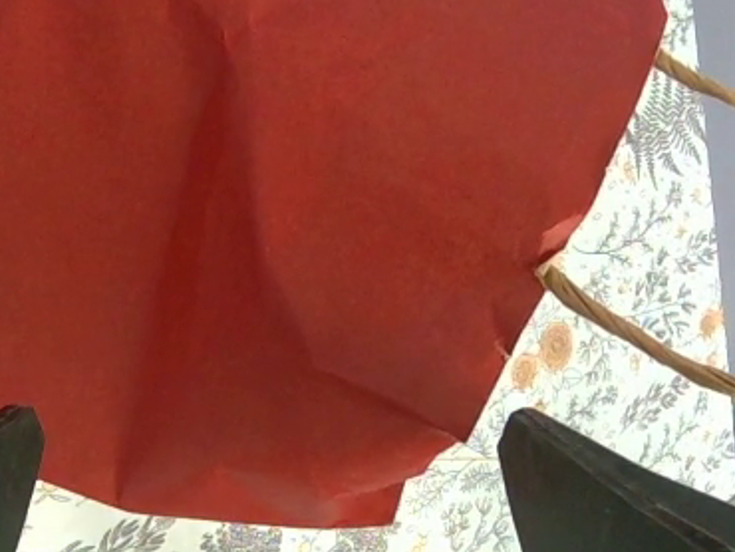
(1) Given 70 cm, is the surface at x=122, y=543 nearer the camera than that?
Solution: Yes.
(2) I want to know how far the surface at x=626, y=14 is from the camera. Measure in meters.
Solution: Estimated at 0.193 m.
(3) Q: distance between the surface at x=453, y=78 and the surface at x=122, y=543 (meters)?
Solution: Estimated: 0.322 m.
